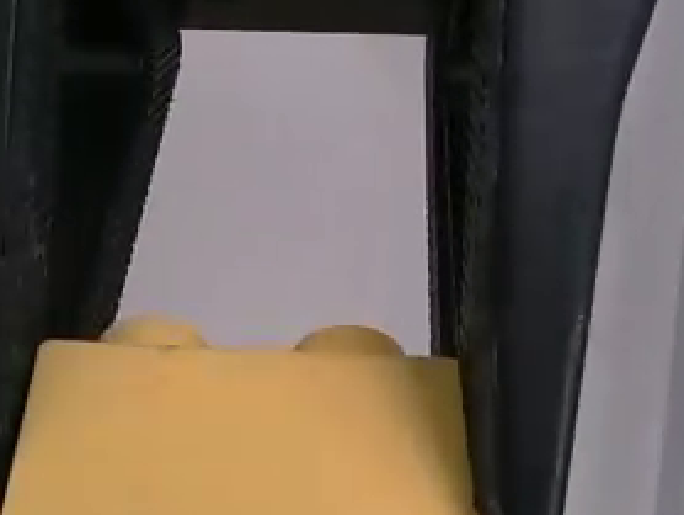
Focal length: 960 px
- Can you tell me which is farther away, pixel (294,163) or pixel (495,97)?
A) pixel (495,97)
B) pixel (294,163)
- B
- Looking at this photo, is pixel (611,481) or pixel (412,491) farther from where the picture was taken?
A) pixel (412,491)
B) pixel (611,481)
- B
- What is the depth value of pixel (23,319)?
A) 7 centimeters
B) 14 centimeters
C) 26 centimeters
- A
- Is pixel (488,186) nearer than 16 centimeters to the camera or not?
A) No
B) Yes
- B
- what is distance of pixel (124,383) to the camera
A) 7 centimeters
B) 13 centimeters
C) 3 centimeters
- A
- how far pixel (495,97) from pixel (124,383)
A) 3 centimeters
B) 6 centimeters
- A
